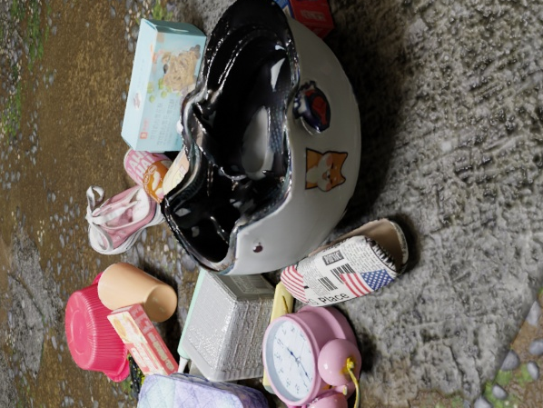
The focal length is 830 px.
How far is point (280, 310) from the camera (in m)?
0.982
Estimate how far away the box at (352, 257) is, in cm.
85.9
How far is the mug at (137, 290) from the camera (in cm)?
126.7
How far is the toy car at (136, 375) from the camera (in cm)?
133.7
